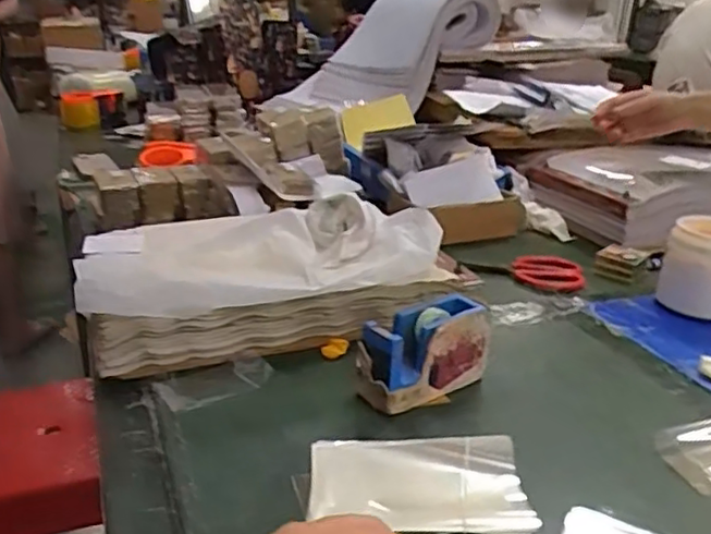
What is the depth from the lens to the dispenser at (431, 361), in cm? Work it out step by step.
Edge pixels: (356, 375), (490, 329)
True span across the view ~ 13.9 cm
Apparent span = sqrt((490 - 356)**2 + (375 - 329)**2) = 142 px
Focal length ~ 700 px
Depth = focal length * true span / apparent span = 700 * 13.9 / 142 = 68.5 cm
